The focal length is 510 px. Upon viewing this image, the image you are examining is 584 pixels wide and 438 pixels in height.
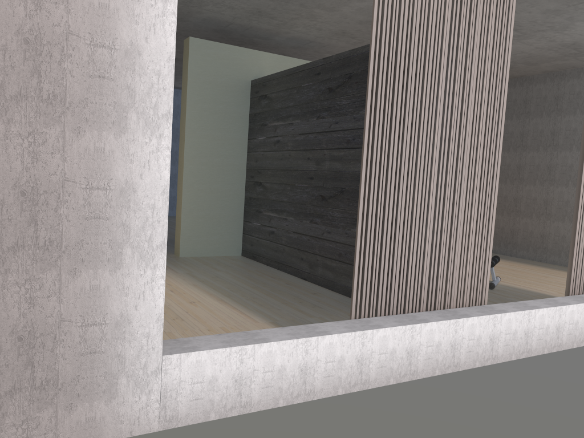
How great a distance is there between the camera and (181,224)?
5864 millimetres

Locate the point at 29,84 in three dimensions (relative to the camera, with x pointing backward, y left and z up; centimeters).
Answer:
(-168, 87, 45)

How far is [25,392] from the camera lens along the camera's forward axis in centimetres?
177

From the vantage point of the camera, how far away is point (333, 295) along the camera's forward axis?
4.41 metres

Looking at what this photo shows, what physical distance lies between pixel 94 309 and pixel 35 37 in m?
0.96

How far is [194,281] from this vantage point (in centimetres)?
464

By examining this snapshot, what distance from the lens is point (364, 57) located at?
4249mm

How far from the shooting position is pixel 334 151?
4.60 metres

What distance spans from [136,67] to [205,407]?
4.56 feet

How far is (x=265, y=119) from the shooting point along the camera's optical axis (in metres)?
5.79

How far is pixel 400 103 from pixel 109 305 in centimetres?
182

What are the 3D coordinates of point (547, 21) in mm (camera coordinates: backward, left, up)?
(-5209, -2634, 2029)

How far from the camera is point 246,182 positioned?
619cm

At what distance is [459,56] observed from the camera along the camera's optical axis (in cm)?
295

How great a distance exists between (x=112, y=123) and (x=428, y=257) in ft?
6.40

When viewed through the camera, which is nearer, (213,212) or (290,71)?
(290,71)

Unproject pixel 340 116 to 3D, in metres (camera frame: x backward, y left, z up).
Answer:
(-4.53, -0.43, 0.92)

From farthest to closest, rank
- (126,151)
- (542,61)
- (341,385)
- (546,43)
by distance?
1. (542,61)
2. (546,43)
3. (341,385)
4. (126,151)

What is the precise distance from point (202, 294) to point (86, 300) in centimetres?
234

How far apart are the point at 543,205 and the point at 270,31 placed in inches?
182

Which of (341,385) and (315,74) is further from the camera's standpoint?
(315,74)

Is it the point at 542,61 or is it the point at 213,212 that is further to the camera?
the point at 542,61

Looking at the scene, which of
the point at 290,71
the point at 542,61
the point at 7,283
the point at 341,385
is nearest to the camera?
the point at 7,283
